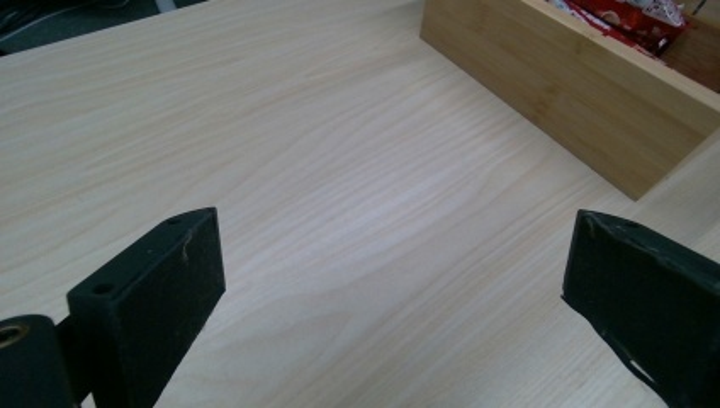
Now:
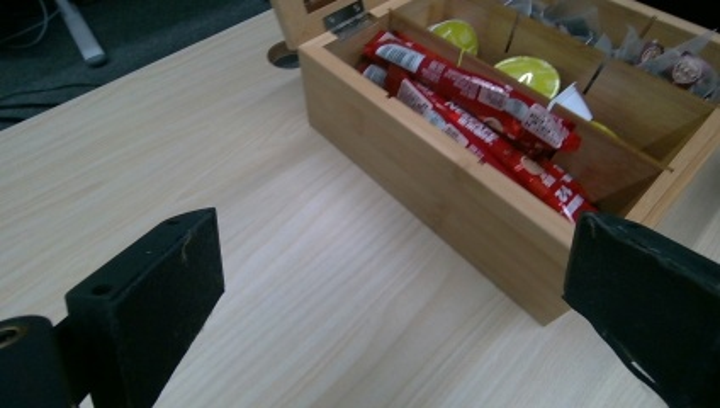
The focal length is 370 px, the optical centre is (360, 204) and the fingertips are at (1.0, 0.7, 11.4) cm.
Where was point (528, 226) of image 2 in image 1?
[648, 84]
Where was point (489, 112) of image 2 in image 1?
[609, 5]
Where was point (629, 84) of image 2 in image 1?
out of view
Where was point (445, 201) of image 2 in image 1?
[557, 82]
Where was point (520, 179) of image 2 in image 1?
[640, 51]
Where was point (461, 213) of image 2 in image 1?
[572, 91]
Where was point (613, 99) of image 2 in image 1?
out of view
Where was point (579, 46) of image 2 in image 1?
out of view
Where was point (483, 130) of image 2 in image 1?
[600, 21]
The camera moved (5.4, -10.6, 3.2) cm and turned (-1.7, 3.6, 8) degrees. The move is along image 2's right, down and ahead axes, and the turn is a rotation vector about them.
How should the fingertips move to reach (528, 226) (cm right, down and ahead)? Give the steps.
In image 1: (648, 84)
Lens distortion: small
Corrected for the turn = (648, 84) rotated by (1.7, -3.6, -8) degrees = (596, 41)
Shift in y = 41 - 226 = -185 px
Pixels from centre = 41 - 204 = -163 px
Depth = (focal length * move down - pixels from centre * move ahead) / shift = (370 * (-10.6) - (-163) * 3.2) / (-185) = (-3922 - (-521.6)) / (-185) = -3400.4 / (-185) = 18.4 cm
Right of the camera = (x - centre x) * depth / focal length = (528 - 360) * 18.4 / 370 = 8.4 cm
Down from the camera = (y - centre y) * depth / focal length = (226 - 204) * 18.4 / 370 = 1.1 cm
From the fingertips = (right, down, depth) - fingertips = (8.4, 1.1, 18.4) - (1.0, 0.7, 11.4) = (7.4, 0.4, 7.0) cm
Between the fingers? no
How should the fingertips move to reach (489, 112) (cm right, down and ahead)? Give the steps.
In image 1: (609, 5)
Lens distortion: small
Corrected for the turn = (609, 5) rotated by (1.7, -3.6, -8) degrees = (551, -32)
Shift in y = -32 - 112 = -144 px
Pixels from centre = -32 - 204 = -236 px
Depth = (focal length * move down - pixels from centre * move ahead) / shift = (370 * (-10.6) - (-236) * 3.2) / (-144) = (-3922 - (-755.2)) / (-144) = -3166.8 / (-144) = 22.0 cm
Right of the camera = (x - centre x) * depth / focal length = (489 - 360) * 22.0 / 370 = 7.7 cm
Down from the camera = (y - centre y) * depth / focal length = (112 - 204) * 22.0 / 370 = -5.5 cm
From the fingertips = (right, down, depth) - fingertips = (7.7, -5.5, 22.0) - (1.0, 0.7, 11.4) = (6.7, -6.2, 10.6) cm
Between the fingers? no
